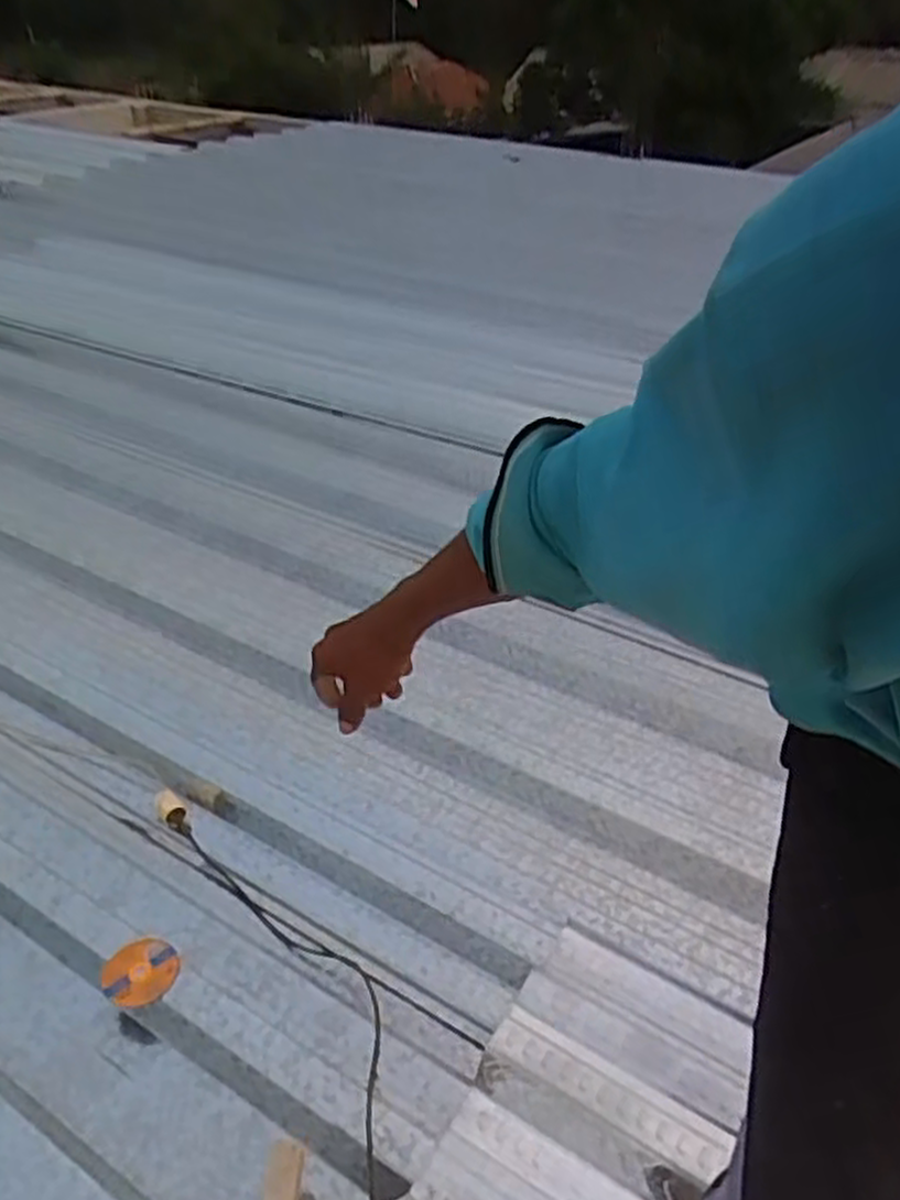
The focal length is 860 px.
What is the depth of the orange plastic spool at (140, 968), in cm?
123.6
